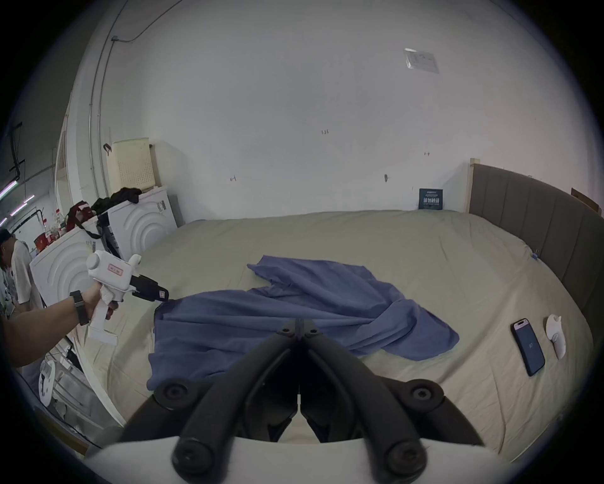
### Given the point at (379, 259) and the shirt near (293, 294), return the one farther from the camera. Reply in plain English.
Between the point at (379, 259) and the shirt near (293, 294), the greater distance from the camera belongs to the point at (379, 259).

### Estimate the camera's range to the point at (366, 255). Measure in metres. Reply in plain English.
The point at (366, 255) lies at roughly 0.542 m from the camera.

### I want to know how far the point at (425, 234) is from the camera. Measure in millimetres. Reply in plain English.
Measured from the camera, the point at (425, 234) is 607 mm away.

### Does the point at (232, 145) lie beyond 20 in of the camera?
yep

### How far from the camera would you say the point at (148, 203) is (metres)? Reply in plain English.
The z-distance from the camera to the point at (148, 203) is 0.955 m.

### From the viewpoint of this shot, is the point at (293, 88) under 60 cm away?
nope

